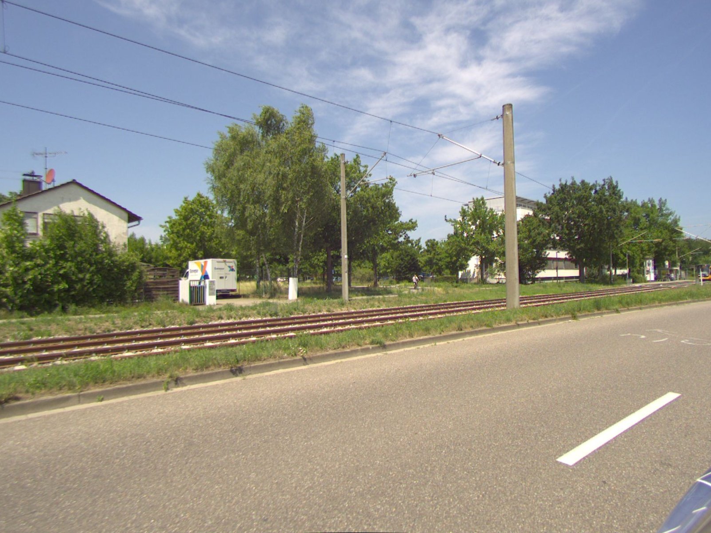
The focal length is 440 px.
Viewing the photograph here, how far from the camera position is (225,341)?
11647 mm

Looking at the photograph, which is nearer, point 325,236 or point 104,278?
point 104,278

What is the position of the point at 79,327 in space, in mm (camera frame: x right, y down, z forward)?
(-8138, 1726, 13062)

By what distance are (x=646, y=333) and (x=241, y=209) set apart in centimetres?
2561

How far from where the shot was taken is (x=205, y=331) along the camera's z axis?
1295 cm

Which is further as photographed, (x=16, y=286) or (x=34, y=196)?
(x=34, y=196)

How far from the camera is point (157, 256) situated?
70.4 meters

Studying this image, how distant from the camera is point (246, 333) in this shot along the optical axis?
1221 centimetres

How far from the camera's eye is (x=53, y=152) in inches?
1104

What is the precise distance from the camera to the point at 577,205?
5365 cm

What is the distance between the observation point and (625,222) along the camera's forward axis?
55363mm

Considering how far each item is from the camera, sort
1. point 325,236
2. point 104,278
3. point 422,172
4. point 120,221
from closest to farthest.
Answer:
1. point 422,172
2. point 104,278
3. point 120,221
4. point 325,236

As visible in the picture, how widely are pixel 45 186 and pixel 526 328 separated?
28116mm

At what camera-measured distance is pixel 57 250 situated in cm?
1831

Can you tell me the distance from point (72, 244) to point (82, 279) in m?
1.50

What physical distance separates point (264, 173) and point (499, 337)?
792 inches

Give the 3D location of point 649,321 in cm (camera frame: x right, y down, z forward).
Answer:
(791, 142, 1189)

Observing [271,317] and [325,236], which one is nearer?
[271,317]

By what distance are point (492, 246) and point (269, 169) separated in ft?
104

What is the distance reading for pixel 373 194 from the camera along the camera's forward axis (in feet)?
105

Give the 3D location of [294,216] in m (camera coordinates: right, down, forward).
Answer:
(-4.19, -3.35, 30.32)

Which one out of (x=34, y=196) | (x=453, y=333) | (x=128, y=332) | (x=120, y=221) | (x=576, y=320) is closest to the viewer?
(x=453, y=333)

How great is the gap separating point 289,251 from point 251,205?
371cm
